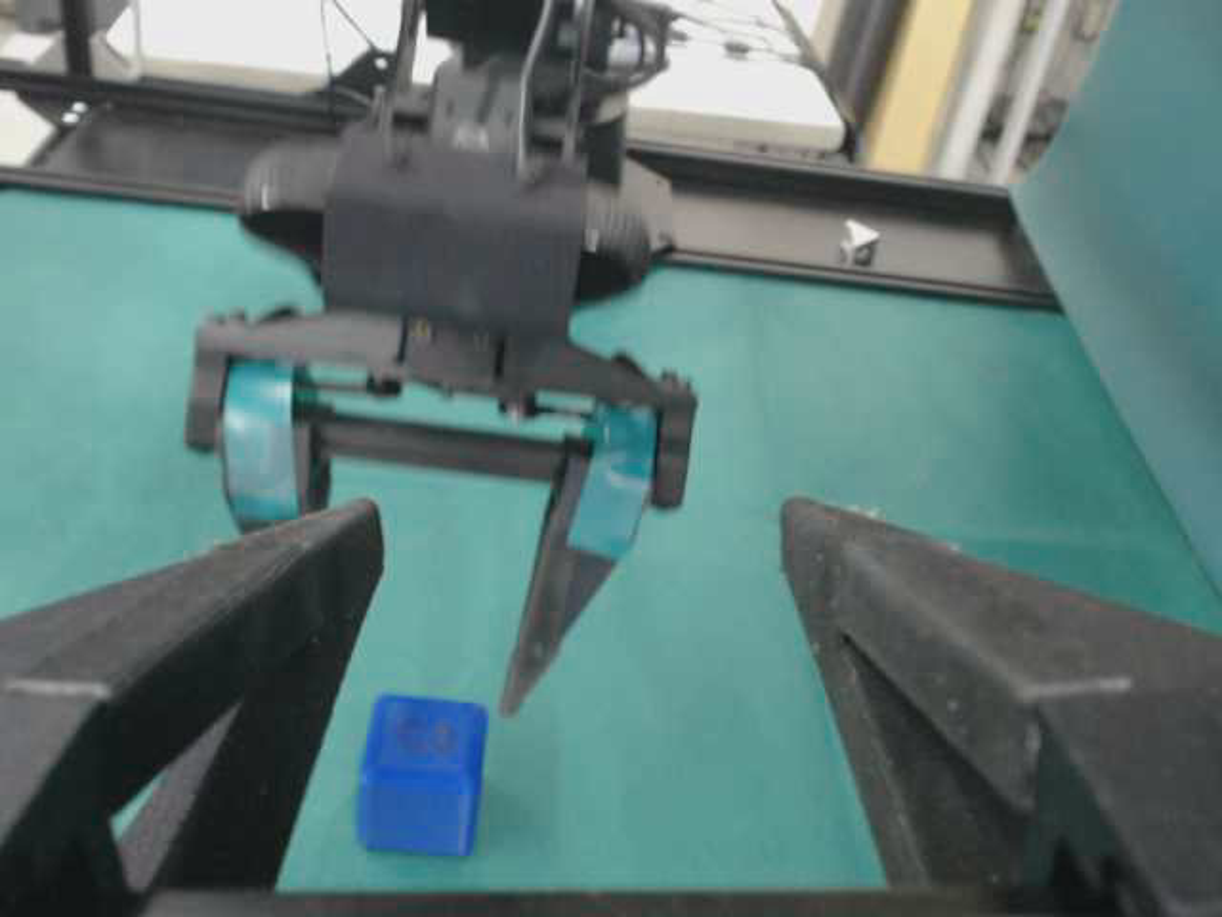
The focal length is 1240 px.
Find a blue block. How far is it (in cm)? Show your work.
Position in the image: (422, 768)
Endpoints: (414, 853), (428, 700)
Size in the image = √((428 - 414)² + (853 - 700)²) = 154 px
Actual size ≈ 5.1 cm
Distance = focal length × actual size / size in the image = 1240 × 5.1 / 154 = 41.1 cm
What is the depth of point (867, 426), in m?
0.663
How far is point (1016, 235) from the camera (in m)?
0.857
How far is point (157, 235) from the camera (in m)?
0.695
